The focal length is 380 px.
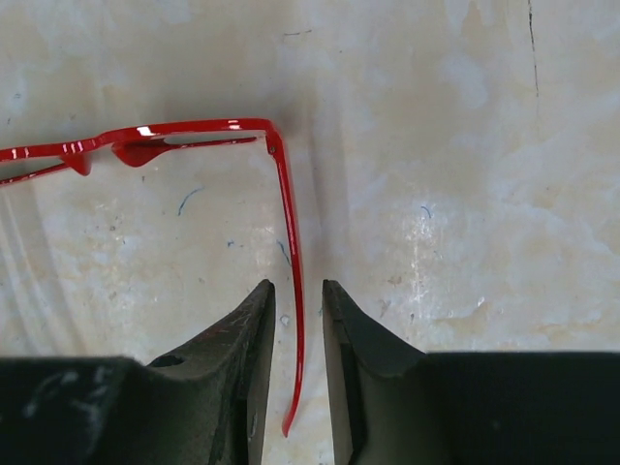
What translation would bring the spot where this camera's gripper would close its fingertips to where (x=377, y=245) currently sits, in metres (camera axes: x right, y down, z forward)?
(0.035, -0.016, 0.025)

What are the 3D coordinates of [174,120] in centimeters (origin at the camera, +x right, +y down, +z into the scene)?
(-6.0, -5.1, 16.8)

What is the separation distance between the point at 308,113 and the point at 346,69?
2.4 centimetres

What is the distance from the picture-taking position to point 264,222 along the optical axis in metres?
0.175

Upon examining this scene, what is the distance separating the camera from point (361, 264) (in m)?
0.176

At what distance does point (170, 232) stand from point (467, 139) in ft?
0.461

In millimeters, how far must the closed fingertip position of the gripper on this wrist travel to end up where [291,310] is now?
37

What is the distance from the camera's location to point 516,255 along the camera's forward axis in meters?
0.172

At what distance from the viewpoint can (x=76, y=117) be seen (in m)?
0.170

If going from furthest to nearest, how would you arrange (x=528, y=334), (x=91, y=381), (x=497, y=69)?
(x=528, y=334), (x=497, y=69), (x=91, y=381)

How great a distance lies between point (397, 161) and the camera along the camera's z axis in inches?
6.58

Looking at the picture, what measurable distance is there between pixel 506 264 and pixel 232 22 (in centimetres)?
16.2

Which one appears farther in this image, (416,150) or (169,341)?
(169,341)

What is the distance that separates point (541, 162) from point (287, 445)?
7.22 inches

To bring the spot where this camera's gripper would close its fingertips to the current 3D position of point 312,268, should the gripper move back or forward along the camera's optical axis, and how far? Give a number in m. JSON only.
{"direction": "forward", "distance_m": 0.029}

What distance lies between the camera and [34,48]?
0.541 feet

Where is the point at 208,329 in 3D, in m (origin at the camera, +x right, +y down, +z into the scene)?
(-0.025, 0.023, 0.094)

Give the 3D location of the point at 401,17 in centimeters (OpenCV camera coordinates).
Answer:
(3.8, -9.1, 15.6)

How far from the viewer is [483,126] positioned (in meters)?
0.163

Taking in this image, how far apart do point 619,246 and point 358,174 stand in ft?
0.402

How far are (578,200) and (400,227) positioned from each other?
0.079 metres

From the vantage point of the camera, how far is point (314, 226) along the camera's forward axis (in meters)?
0.174

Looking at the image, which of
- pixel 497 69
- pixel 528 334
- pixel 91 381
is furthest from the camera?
pixel 528 334

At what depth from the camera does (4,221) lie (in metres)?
0.180

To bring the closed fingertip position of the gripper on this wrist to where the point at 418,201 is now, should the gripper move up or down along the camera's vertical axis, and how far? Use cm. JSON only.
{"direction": "up", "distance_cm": 3.5}

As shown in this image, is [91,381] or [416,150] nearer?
[91,381]

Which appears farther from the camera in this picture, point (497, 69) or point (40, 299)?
point (40, 299)
